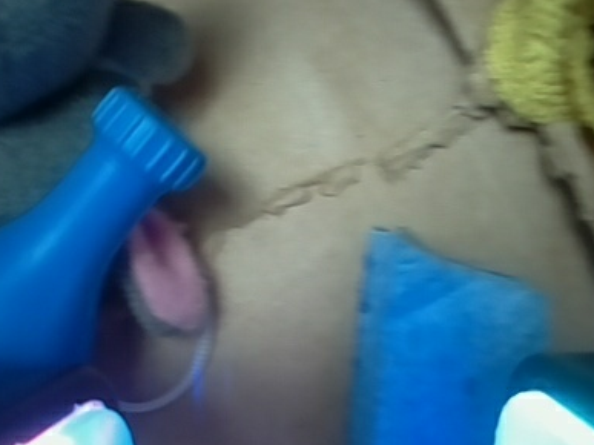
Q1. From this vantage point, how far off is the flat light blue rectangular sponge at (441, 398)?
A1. 3.0 in.

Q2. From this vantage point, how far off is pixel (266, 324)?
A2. 3.9 in.

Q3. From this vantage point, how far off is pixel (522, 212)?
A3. 3.9 in.

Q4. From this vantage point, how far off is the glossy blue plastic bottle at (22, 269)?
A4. 2.8 in.

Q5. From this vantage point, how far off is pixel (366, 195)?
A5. 3.9 in.

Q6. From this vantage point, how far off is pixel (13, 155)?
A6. 3.0 in.

